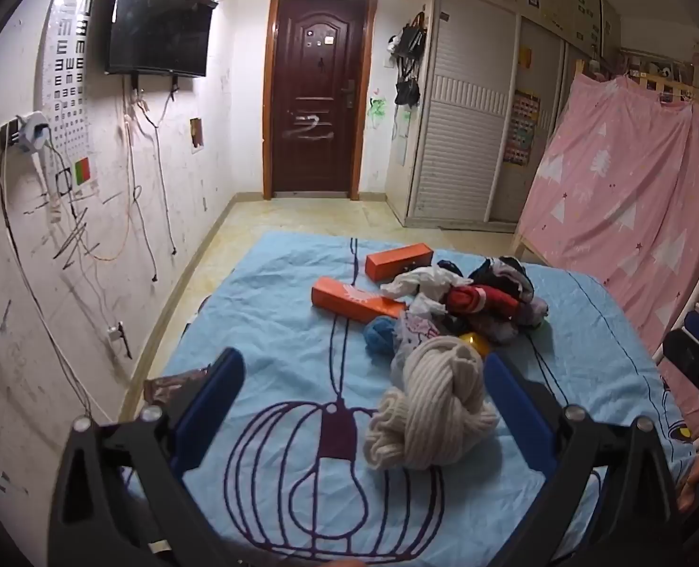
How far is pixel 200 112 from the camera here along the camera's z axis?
1.449m

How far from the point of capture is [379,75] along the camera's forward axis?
204.8 centimetres

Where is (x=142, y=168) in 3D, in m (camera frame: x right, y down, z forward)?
(-0.885, -0.474, 0.932)

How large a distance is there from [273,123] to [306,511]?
2710mm

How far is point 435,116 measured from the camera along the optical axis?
1783mm

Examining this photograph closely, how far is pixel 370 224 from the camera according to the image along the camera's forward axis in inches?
90.04

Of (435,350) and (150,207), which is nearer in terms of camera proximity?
(435,350)

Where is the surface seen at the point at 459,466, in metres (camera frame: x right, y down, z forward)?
(0.074, 0.128, 0.163)

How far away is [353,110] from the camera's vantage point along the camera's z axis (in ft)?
7.431

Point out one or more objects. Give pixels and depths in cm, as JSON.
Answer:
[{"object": "light blue patterned sheet", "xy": [264, 307], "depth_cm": 29.1}]

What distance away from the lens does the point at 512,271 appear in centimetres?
25.3

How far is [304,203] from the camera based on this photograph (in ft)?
8.466

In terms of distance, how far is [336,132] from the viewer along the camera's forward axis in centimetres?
237.9

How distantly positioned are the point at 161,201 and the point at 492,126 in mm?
2294

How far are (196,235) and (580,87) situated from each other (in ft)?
8.852

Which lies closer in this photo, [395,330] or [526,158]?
[395,330]

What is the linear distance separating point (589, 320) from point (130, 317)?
133.2 cm

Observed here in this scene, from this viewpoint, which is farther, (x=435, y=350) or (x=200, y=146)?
(x=200, y=146)
